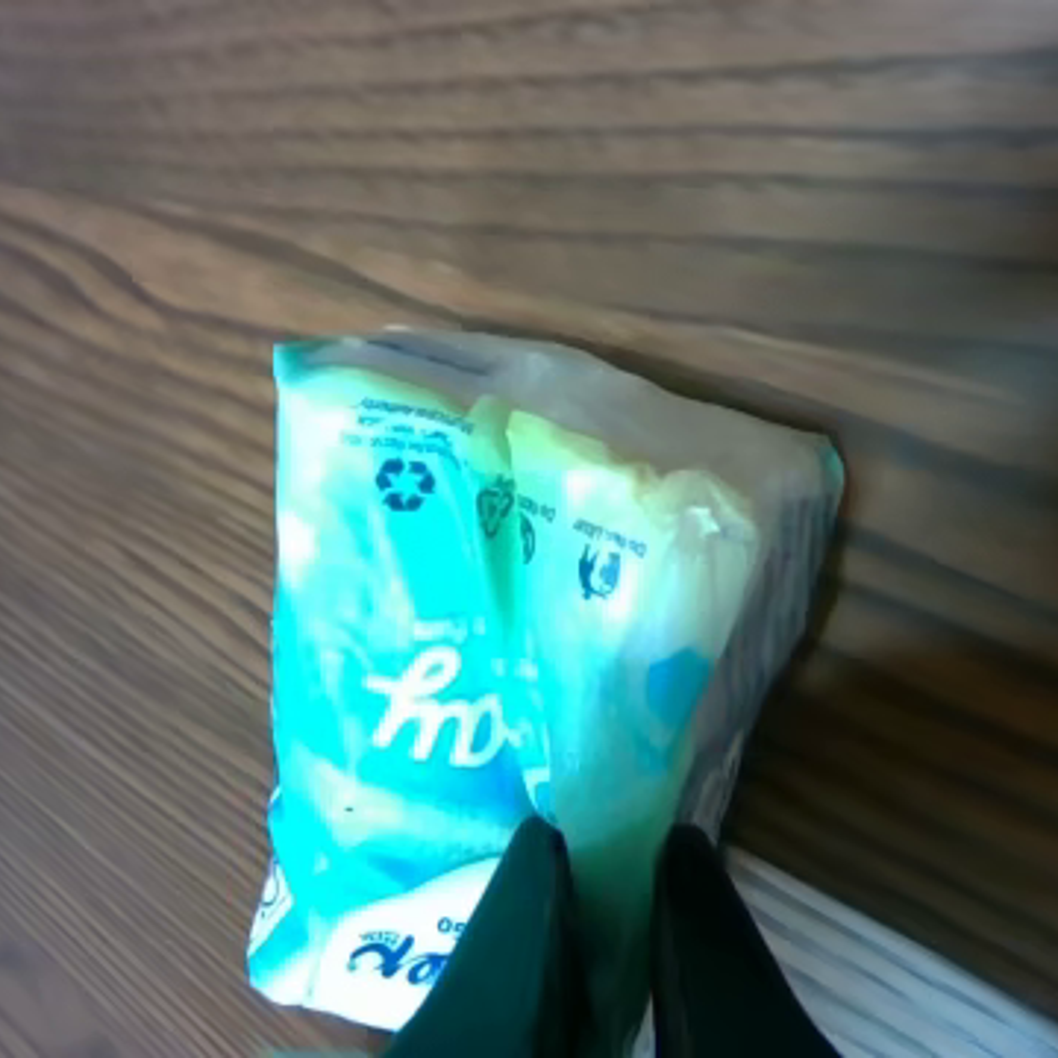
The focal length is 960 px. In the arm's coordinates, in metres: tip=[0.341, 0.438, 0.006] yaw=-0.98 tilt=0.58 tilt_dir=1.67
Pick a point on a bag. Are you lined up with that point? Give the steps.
Bag: pixel (553, 527)
Going straight down, the gripper lands at: (705, 816)
Gap right in the image ≈ 0.000 m
Gap up in the image ≈ 0.037 m
Image right, in the arm's axes = (cos(yaw), sin(yaw)) = (cos(-0.98), sin(-0.98)) = (0.557, -0.830)
Image up, in the arm's axes = (-sin(yaw), cos(yaw)) = (0.830, 0.557)
Move = gap right × image right + gap up × image up = 0.000 × (0.557, -0.830) + 0.037 × (0.830, 0.557) = (0.031, 0.021) m
Goal = tip + move = (0.341, 0.438) + (0.031, 0.021) = (0.372, 0.459) m
Length of the move = √(0.031² + 0.021²) = 0.037 m
Lined up (within 0.02 m)? 0.037 ≥ 0.02, so no
